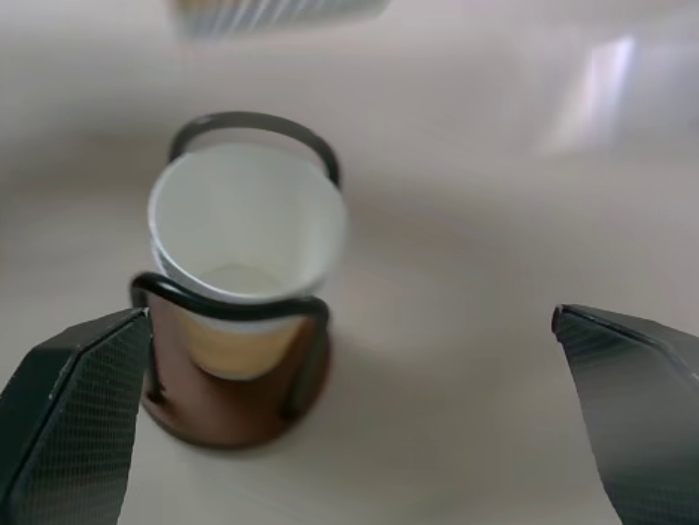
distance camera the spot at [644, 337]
About 8.3 centimeters from the camera.
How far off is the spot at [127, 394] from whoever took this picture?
It's about 8.8 centimeters away.
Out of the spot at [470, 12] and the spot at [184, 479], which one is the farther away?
The spot at [470, 12] is the more distant one.
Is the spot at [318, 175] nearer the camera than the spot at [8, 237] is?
Yep.
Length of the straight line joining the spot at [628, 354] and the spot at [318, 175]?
Roughly 15.9 centimeters in a straight line.
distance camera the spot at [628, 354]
Looks like 8.5 centimeters.
